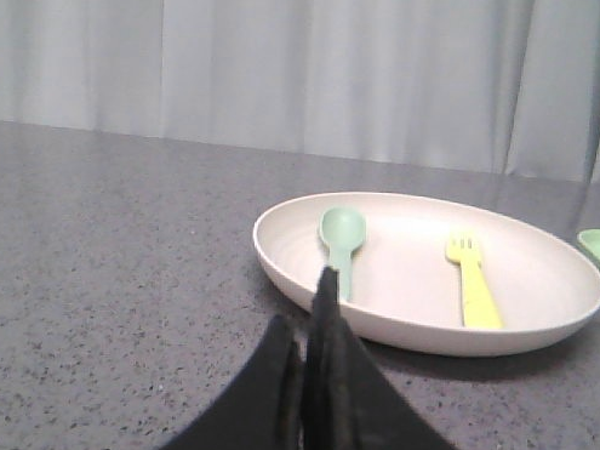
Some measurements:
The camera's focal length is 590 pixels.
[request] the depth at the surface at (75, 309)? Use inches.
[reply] 13.3 inches
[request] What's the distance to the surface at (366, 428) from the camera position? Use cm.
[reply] 7.5 centimeters
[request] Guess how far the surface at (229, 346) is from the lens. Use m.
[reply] 0.314 meters
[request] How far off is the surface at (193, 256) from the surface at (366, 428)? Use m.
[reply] 0.357 meters
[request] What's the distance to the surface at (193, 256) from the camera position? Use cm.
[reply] 42.3 centimeters
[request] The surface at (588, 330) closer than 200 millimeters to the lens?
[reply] No
